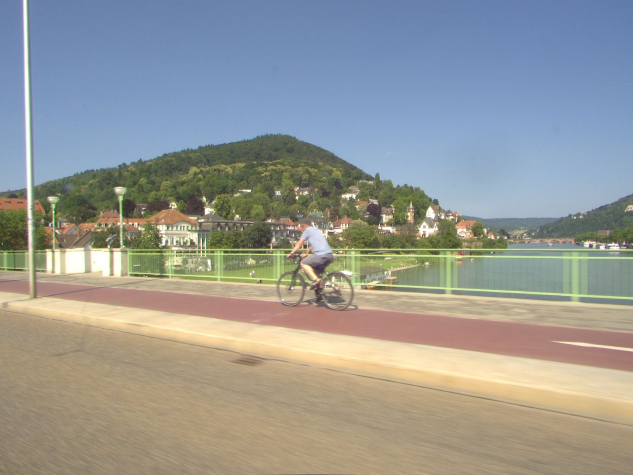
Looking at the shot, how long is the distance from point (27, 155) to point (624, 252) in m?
13.7

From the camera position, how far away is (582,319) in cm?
657

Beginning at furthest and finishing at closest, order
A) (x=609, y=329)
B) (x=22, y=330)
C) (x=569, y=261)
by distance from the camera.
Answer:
(x=569, y=261), (x=22, y=330), (x=609, y=329)

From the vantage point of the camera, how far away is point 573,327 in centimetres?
599

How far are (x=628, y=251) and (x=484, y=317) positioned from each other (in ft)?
10.9

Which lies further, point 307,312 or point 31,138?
point 31,138

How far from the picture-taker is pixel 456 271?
9.10 meters

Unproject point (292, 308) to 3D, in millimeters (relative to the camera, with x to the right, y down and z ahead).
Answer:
(-486, 1394, 7877)

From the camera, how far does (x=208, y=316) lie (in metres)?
7.21

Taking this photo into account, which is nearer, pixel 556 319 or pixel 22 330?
pixel 556 319

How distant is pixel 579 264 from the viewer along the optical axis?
7.93m

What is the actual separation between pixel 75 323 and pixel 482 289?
8625 millimetres

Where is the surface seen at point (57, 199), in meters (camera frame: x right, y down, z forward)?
(-12.39, -1.75, 18.37)

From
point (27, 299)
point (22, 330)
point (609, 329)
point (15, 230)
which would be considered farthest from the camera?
point (15, 230)

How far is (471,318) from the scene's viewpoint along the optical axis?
21.9ft

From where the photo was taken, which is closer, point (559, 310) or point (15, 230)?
point (559, 310)

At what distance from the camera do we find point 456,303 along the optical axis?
26.8ft

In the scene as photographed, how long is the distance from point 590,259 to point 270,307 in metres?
6.47

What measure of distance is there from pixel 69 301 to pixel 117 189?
7429 millimetres

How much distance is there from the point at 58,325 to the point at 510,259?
9.42 metres

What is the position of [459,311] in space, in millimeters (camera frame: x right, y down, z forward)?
(2703, 1340, 7366)

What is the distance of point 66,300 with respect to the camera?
9437 mm

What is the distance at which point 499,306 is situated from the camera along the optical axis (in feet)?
25.5
